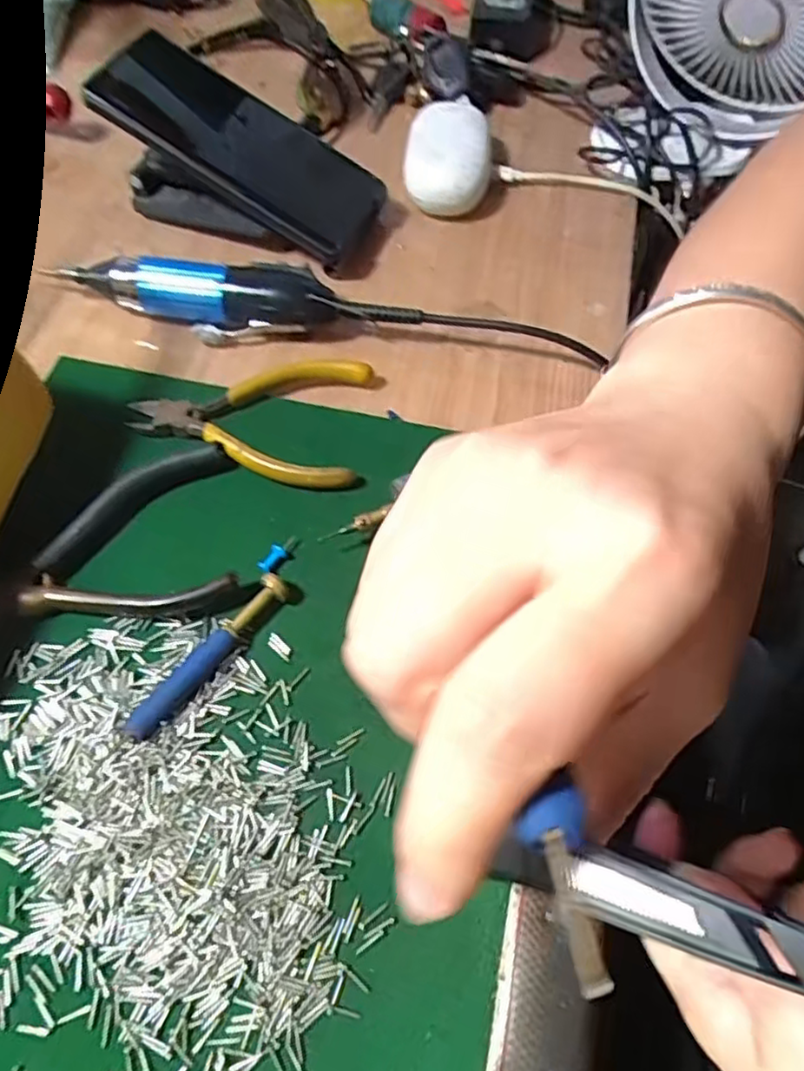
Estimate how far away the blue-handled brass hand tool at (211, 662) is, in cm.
28.5
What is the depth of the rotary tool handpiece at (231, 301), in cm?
37.7
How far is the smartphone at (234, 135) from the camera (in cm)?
40.3
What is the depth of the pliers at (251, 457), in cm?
34.6
